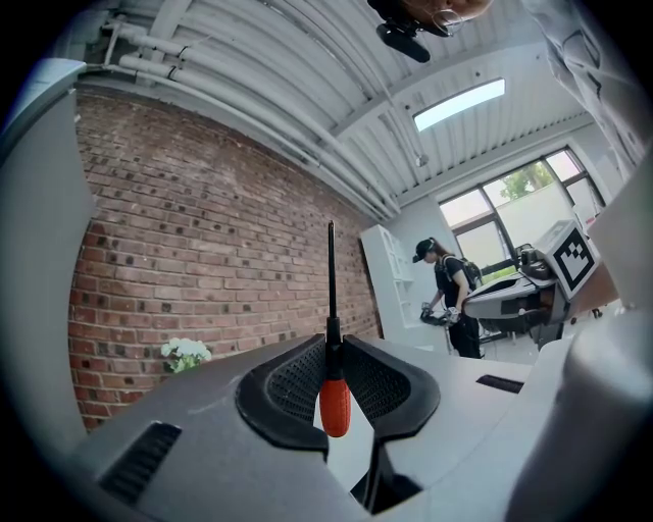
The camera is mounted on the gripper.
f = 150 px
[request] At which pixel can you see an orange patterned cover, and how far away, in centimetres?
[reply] I can't see the orange patterned cover here.
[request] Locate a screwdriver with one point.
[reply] (334,403)
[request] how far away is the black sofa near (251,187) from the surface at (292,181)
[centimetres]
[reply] I can't see the black sofa here.
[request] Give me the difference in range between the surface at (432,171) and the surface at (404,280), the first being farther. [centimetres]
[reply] About 32 cm
